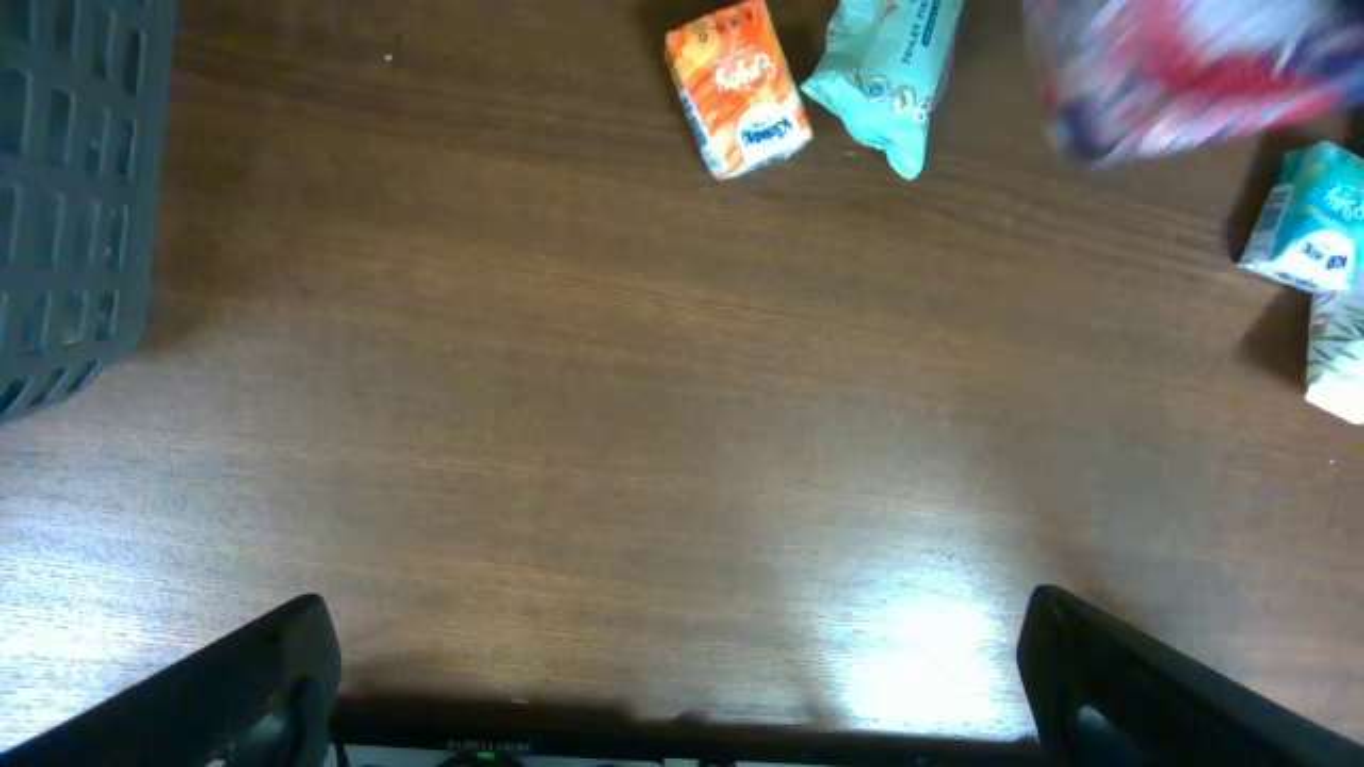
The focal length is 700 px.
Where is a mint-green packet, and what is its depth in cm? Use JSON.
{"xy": [879, 77], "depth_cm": 33.8}
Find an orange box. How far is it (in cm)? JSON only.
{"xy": [727, 62], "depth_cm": 34.1}
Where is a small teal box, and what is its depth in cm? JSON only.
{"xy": [1309, 226], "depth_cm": 39.5}
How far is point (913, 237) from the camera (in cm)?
39.7
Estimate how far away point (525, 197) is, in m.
0.36
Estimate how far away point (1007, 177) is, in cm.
40.1
